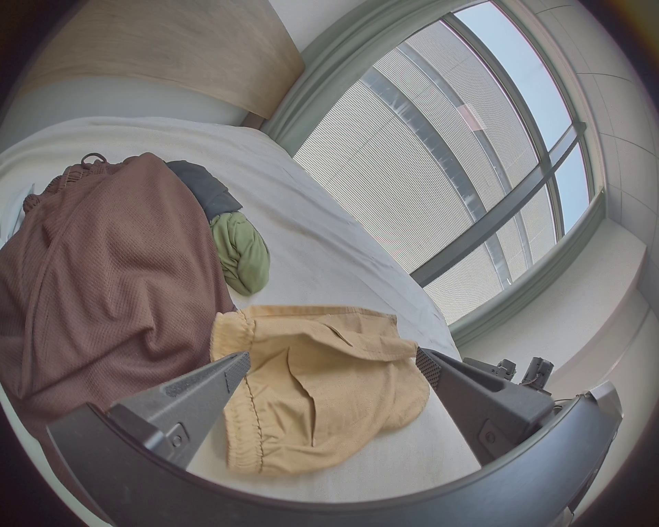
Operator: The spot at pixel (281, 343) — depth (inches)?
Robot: It's about 6.2 in away.
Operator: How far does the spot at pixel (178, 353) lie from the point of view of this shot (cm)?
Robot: I'd estimate 11.5 cm.
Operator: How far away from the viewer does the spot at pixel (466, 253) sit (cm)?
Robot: The camera is 118.8 cm from the spot at pixel (466, 253).
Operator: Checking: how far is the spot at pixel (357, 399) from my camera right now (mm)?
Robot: 203 mm, roughly.
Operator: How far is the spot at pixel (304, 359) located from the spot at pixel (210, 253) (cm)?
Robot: Around 17.3 cm.
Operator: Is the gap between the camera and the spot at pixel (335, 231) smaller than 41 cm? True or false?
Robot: False.
